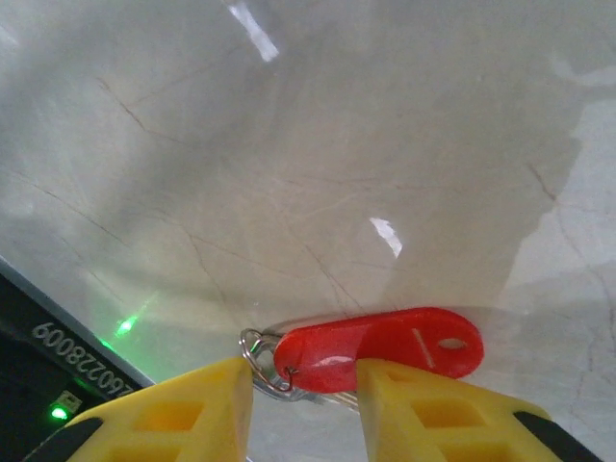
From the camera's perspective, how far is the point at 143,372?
0.13 m

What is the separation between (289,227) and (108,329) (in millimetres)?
78

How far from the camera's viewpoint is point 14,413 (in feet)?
0.37

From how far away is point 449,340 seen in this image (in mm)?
78

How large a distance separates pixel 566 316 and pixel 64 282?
0.402 ft

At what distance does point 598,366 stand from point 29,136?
0.12 m

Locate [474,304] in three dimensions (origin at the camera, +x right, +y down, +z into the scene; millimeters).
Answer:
(34, 14, 73)

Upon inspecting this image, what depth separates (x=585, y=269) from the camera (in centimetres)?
6.3

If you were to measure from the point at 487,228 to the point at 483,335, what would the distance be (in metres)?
0.03

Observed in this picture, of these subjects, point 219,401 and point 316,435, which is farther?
point 316,435

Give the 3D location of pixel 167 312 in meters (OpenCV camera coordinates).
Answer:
(-0.036, 0.022, 0.102)

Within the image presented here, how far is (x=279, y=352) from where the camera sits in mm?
95

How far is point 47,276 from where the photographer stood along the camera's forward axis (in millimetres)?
107

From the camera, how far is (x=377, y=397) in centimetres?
7.4

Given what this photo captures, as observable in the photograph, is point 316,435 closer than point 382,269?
No

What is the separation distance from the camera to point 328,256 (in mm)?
75

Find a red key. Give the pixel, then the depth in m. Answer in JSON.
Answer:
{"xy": [380, 346], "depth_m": 0.084}

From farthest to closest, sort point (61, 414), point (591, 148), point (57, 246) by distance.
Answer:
point (61, 414), point (57, 246), point (591, 148)
